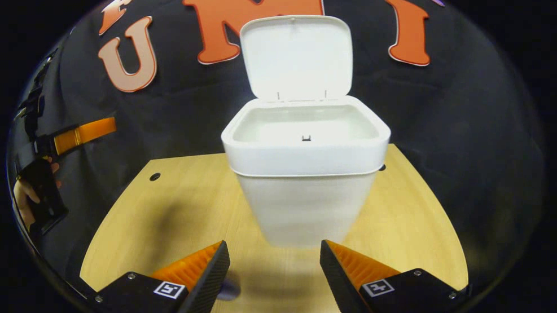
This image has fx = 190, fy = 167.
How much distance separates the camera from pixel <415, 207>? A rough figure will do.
Somewhere near 36 cm.
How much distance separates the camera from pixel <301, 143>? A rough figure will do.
Somewhere near 17 cm.
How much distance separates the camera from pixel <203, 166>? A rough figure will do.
Somewhere near 60 cm.
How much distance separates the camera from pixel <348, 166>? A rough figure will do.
Somewhere near 18 cm.
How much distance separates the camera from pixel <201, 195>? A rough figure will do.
Somewhere near 47 cm.
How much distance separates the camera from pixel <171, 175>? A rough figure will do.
Somewhere near 57 cm.
